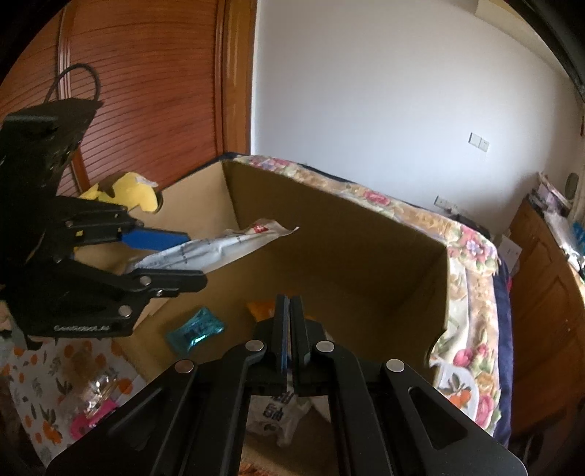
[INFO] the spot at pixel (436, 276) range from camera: 7.1 inches
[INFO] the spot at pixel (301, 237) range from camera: 11.4 inches
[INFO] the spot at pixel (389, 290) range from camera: 10.0 inches
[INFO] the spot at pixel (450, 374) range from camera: 15.2 inches
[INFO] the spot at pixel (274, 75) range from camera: 61.7 inches
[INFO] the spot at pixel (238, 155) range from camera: 43.7 inches
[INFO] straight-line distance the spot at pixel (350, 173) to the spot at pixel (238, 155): 41.8 inches
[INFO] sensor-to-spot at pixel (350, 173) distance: 71.0 inches
